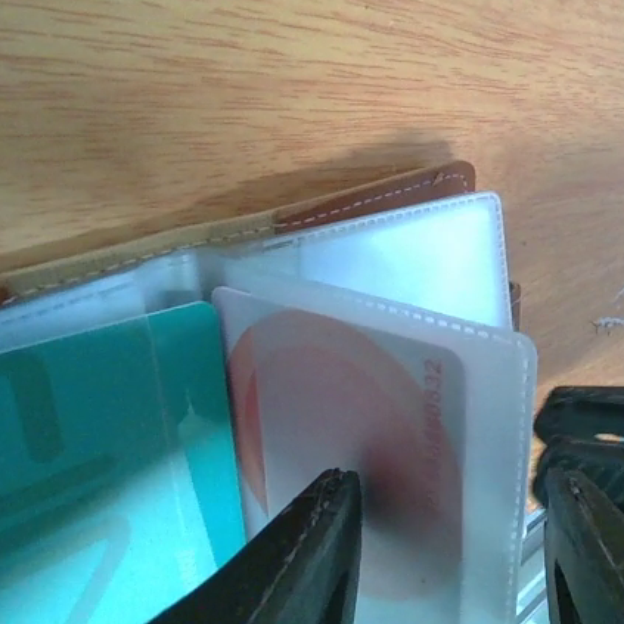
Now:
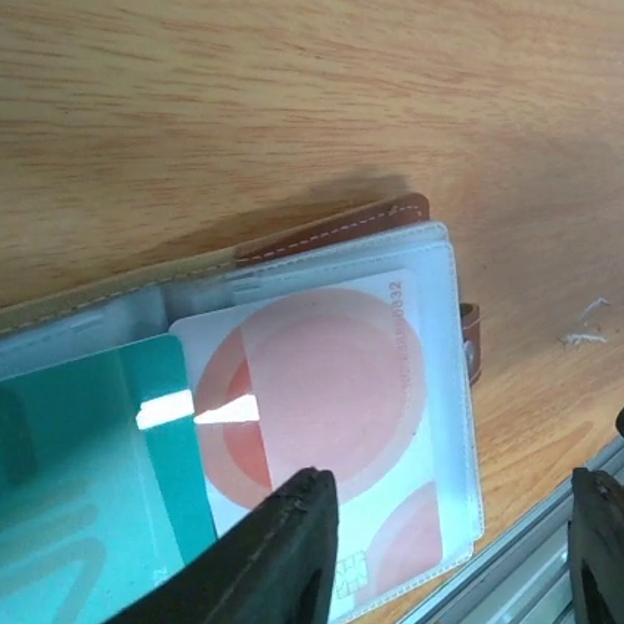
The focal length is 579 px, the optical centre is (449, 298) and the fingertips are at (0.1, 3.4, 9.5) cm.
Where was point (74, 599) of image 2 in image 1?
[98, 581]
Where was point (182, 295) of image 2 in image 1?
[217, 260]
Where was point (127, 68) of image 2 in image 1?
[164, 6]
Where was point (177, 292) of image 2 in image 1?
[213, 257]
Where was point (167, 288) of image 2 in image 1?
[201, 252]
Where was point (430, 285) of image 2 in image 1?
[476, 259]
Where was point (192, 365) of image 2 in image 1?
[227, 337]
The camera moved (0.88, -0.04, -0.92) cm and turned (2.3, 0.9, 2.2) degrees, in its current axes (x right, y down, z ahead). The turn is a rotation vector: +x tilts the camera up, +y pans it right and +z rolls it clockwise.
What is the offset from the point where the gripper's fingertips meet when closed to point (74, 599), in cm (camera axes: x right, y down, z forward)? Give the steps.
Match in image 1: (98, 581)
Lens distortion: small
With the camera's turn undone = (98, 581) rotated by (-2.3, -0.9, -2.2) degrees = (90, 627)
Parallax in y = 627 − 599 = 28 px
Pixels from centre = 627 − 298 = 329 px
Depth = (focal length × move down − pixels from centre × move ahead) ÷ parallax = (579 × (-0.04) − 329 × (-0.92)) ÷ 28 = (-23.16 − (-302.68)) ÷ 28 = 279.52 ÷ 28 = 10.0 cm
Right of the camera ≈ -6.6 cm
Down from the camera ≈ 5.3 cm
Offset = (right, down, depth) − fingertips = (-6.6, 5.3, 10.0) − (0.1, 3.4, 9.5) = (-6.7, 1.9, 0.5) cm
If I closed now, would that point be between the fingertips? no
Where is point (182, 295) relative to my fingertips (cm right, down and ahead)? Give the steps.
Match in image 1: (217, 260)
Lens distortion: small
With the camera's turn undone = (217, 260) rotated by (-2.3, -0.9, -2.2) degrees = (206, 292)
Parallax in x = 206 − 182 = 24 px
Pixels from centre = 206 − 449 = -243 px
Depth = (focal length × move right − pixels from centre × move ahead) ÷ parallax = (579 × 0.88 − (-243) × (-0.92)) ÷ 24 = (509.52 − 223.56) ÷ 24 = 285.96 ÷ 24 = 11.9 cm
Right of the camera = (x − centre x) × depth ÷ focal length = (182 − 449) × 11.9 ÷ 579 = -5.5 cm
Down from the camera = (y − centre y) × depth ÷ focal length = (295 − 298) × 11.9 ÷ 579 = -0.1 cm
Offset = (right, down, depth) − fingertips = (-5.5, -0.1, 11.9) − (0.1, 3.4, 9.5) = (-5.6, -3.5, 2.4) cm
If I closed now, would that point be between the fingertips? no
